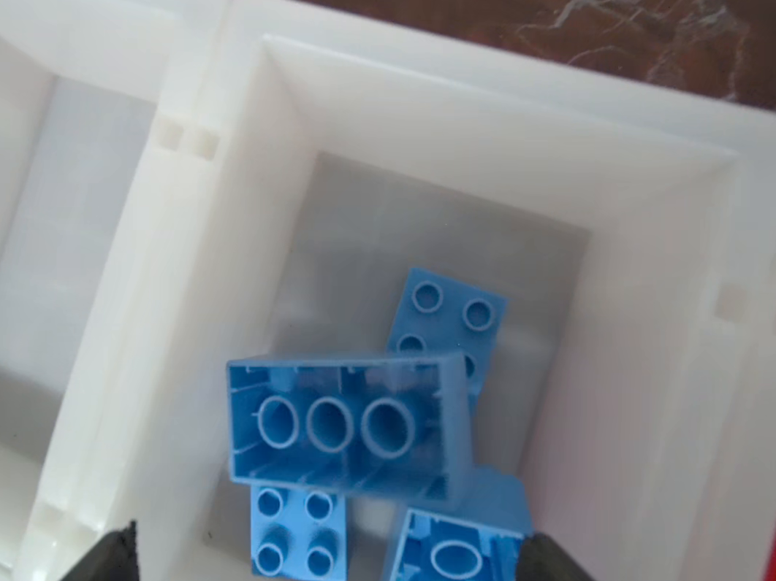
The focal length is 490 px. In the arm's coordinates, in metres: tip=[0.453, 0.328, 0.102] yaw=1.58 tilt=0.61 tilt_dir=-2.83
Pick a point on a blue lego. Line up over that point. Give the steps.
Blue lego: at (345, 424)
Where the gripper would land: (337, 506)
Error right in the picture ≈ 0.001 m
Error up in the picture ≈ 0.018 m
Picture right, in the arm's axes = (cos(yaw), sin(yaw)) = (cos(1.58), sin(1.58)) = (-0.009, 1.000)
Picture up, in the arm's axes = (-sin(yaw), cos(yaw)) = (-1.000, -0.009)
Move = error right × picture right + error up × picture up = 0.001 × (-0.009, 1.000) + 0.018 × (-1.000, -0.009) = (-0.018, 0.001) m
Goal = tip + move = (0.453, 0.328) + (-0.018, 0.001) = (0.435, 0.329) m
Length of the move = √((-0.018)² + 0.001²) = 0.018 m
Lined up before moving (within 0.02 m)? 0.018 < 0.02, so yes
